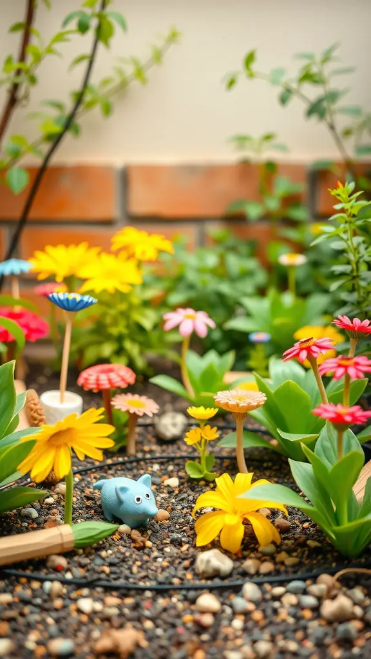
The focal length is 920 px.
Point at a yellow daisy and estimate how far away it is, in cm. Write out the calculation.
Pixel: (65, 441)
Endpoints: (19, 470), (105, 423)
Apparent span = √((105 - 19)² + (470 - 423)²) = 98 px
Real span ≈ 7.0 cm
Depth = focal length × real span / apparent span = 920 × 7.0 / 98 = 65.7 cm
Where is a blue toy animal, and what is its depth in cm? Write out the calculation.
Pixel: (127, 500)
Endpoints: (93, 485), (157, 512)
Apparent span = √((157 - 93)² + (512 - 485)²) = 69 px
Real span ≈ 5.3 cm
Depth = focal length × real span / apparent span = 920 × 5.3 / 69 = 70.7 cm
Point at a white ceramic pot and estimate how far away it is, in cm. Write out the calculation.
Pixel: (59, 407)
Endpoints: (42, 407), (82, 402)
Apparent span = √((82 - 42)² + (407 - 402)²) = 40 px
Real span ≈ 3.7 cm
Depth = focal length × real span / apparent span = 920 × 3.7 / 40 = 85.1 cm
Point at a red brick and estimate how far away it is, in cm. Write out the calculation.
Pixel: (194, 188)
Endpoints: (129, 195), (304, 176)
Apparent span = √((304 - 129)² + (195 - 176)²) = 176 px
Real span ≈ 20.9 cm
Depth = focal length × real span / apparent span = 920 × 20.9 / 176 = 109.2 cm
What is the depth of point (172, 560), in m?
0.680
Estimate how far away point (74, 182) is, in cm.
109.1
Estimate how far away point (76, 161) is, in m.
1.096
